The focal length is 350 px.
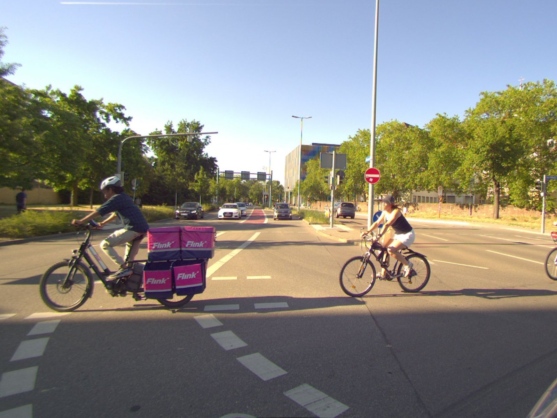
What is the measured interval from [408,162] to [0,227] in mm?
64850

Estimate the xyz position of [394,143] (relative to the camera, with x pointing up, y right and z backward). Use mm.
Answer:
(12799, 23762, -69470)

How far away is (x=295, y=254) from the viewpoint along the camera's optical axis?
32.6 feet

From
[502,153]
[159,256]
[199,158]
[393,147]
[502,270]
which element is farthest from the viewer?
[199,158]

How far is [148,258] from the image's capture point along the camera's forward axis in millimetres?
5124

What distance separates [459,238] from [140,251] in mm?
13852

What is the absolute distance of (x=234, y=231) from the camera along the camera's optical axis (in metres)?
17.8

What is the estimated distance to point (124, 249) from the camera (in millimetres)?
4923

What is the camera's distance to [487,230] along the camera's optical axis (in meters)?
19.0

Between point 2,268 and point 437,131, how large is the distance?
196ft

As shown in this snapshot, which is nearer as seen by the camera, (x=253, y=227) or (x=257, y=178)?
(x=253, y=227)

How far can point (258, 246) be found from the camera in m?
11.9

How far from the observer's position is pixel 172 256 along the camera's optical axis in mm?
4887

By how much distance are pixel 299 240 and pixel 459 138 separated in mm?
56172

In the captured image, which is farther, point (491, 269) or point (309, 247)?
point (309, 247)

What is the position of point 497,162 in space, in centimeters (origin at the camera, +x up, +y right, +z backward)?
(445, 2170, -3342)

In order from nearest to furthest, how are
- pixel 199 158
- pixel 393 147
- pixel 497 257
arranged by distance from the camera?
pixel 497 257
pixel 393 147
pixel 199 158

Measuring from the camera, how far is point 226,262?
8663 mm

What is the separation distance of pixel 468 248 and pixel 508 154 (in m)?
27.5

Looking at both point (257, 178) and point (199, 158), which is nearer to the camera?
point (257, 178)

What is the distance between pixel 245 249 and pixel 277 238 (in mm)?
3694

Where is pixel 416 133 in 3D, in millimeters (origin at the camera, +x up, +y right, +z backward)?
(12370, 23596, -58000)

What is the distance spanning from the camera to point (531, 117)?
1690 inches
